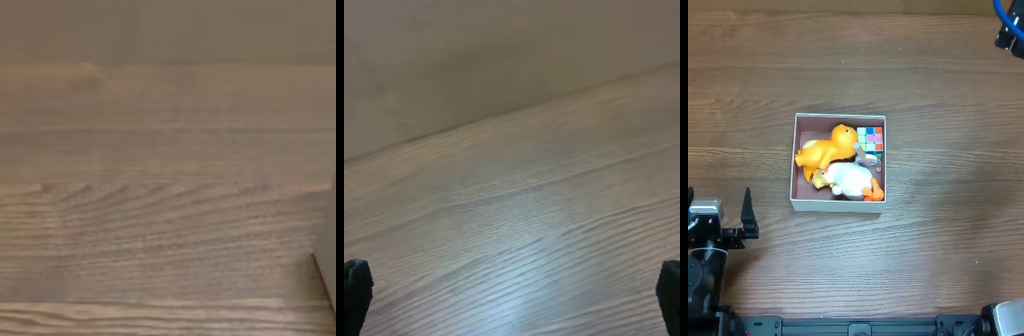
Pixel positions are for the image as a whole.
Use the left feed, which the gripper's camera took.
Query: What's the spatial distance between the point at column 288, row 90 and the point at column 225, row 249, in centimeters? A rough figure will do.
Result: 27 centimeters
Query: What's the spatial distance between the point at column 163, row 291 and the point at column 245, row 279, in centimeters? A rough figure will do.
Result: 5 centimeters
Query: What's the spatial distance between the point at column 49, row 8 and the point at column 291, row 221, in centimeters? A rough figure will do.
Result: 37 centimeters
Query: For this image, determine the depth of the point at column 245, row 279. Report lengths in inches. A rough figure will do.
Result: 13 inches
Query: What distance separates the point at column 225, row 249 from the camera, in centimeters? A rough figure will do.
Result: 35 centimeters
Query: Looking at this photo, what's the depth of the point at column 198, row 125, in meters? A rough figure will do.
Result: 0.48 meters
